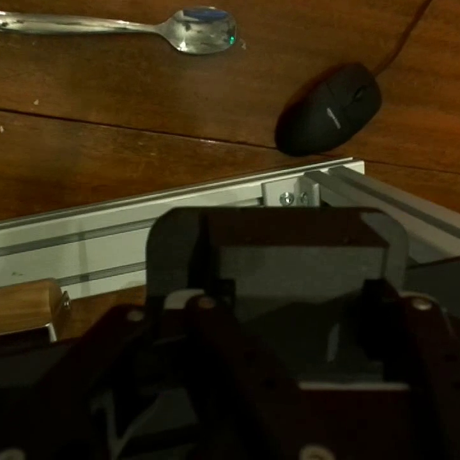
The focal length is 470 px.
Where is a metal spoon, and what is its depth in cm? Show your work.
Location: (197, 30)
Endpoints: (0, 30), (236, 30)
Apparent size = 236 - 0 = 236 px
Actual size ≈ 20.2 cm
Distance = focal length × actual size / apparent size = 470 × 20.2 / 236 = 40.2 cm
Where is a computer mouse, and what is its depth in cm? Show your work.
Location: (328, 115)
Endpoints: (283, 152), (374, 78)
Apparent size = √((374 - 283)² + (152 - 78)²) = 117 px
Actual size ≈ 10.7 cm
Distance = focal length × actual size / apparent size = 470 × 10.7 / 117 = 43.0 cm
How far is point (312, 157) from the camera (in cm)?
47.4
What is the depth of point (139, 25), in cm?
40.6
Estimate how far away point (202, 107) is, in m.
0.446
